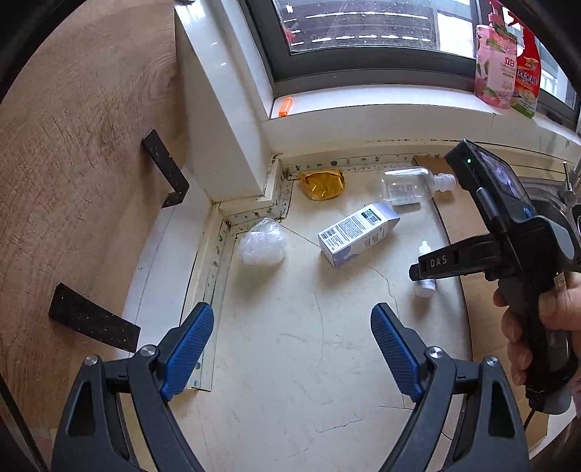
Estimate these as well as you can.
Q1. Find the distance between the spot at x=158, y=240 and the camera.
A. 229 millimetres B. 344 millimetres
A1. A.

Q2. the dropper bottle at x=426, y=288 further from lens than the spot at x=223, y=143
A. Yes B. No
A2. B.

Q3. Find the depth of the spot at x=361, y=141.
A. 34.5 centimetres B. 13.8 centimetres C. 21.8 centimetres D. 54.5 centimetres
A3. A.

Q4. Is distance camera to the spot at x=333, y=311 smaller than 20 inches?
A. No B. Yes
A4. B.

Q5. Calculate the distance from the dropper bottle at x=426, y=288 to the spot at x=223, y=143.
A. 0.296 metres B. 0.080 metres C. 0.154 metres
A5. A.

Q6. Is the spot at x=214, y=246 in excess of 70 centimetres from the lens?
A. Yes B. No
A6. B.

